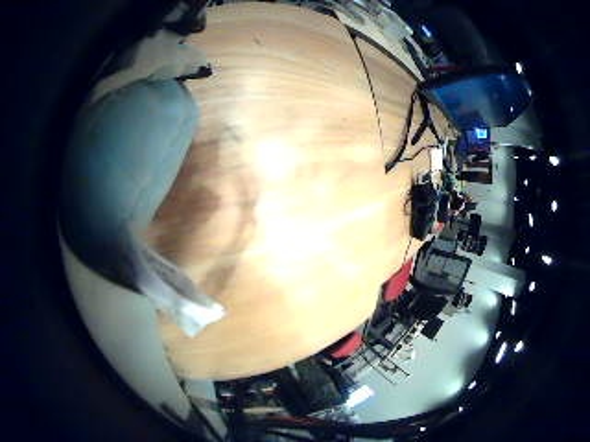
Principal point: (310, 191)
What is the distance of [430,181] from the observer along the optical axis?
374 mm

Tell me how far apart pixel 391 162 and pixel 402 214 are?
6.47 inches

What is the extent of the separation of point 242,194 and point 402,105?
1.612ft

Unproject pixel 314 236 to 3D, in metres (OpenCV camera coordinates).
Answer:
(0.008, 0.045, 0.170)

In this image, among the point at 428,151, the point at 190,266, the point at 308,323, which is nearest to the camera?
the point at 190,266

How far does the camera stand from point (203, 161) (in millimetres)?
106

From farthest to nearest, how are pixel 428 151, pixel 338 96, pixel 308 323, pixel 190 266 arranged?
1. pixel 428 151
2. pixel 308 323
3. pixel 338 96
4. pixel 190 266

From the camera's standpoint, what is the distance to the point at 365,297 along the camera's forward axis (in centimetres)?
25.4

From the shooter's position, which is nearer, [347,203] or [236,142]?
[236,142]

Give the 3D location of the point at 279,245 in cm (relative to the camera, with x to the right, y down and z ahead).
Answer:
(-3.2, 5.1, 15.0)

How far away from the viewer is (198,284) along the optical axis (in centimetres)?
11.0

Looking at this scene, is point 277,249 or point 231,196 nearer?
point 231,196

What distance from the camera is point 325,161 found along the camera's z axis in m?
0.164

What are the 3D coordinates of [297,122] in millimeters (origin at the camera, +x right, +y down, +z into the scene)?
(-12, -87, 142)

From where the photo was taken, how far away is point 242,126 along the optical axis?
0.117 m

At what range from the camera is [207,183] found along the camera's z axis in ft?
0.361

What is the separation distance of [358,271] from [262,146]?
0.244 meters

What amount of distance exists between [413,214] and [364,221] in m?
0.298

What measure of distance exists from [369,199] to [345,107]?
14.3 centimetres

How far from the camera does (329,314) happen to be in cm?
20.7

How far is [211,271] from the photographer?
0.385 feet

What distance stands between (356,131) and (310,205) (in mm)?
127

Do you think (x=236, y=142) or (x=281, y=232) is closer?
(x=236, y=142)
